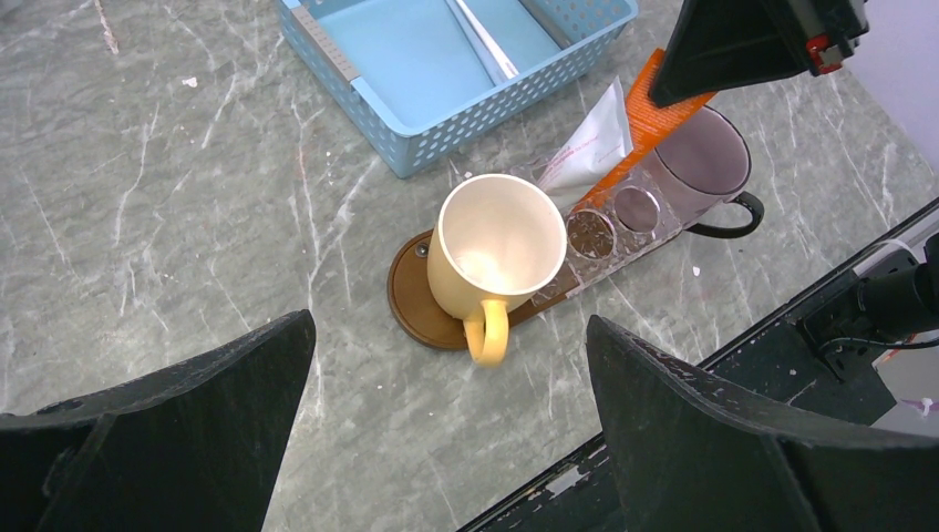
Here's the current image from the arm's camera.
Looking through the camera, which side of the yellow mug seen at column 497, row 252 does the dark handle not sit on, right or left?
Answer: Left.
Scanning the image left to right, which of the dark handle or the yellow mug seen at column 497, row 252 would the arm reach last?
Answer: The dark handle.
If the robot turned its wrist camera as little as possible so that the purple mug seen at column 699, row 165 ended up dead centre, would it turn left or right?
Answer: Right.
